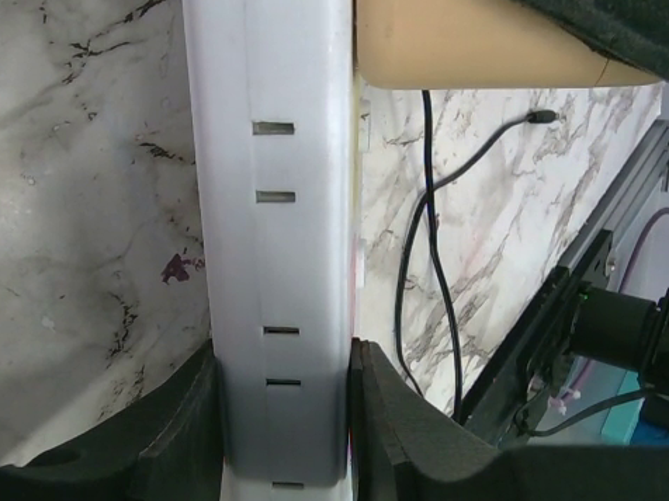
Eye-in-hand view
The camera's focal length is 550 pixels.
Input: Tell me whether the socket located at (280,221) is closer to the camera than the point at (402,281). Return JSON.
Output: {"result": true}
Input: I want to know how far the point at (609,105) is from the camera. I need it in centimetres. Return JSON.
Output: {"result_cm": 46.5}
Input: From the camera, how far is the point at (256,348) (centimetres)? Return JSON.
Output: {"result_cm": 12.0}
